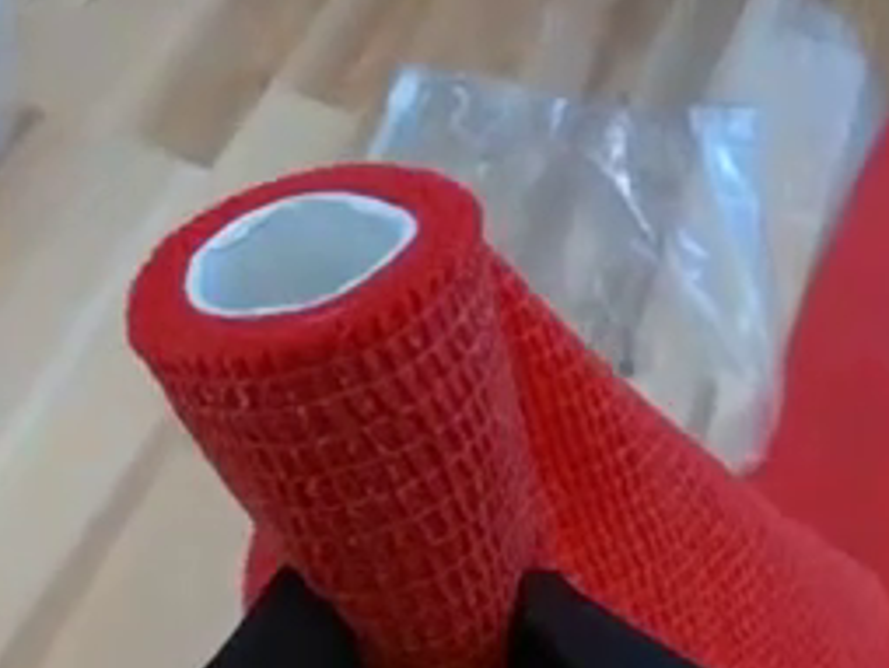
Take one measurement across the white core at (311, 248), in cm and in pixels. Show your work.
Actual size ≈ 2.0 cm
Opposite edges: (186, 290), (412, 215)
Size in pixels = √((412 - 186)² + (290 - 215)²) = 238 px
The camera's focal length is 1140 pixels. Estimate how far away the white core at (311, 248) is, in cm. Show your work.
Depth = focal length · actual size / size in pixels = 1140 · 2.0 / 238 = 9.6 cm
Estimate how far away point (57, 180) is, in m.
0.429
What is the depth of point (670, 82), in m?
0.477
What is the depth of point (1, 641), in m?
0.342
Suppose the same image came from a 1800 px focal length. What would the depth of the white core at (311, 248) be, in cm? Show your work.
Depth = focal length · actual size / size in pixels = 1800 · 2.0 / 238 = 15.1 cm
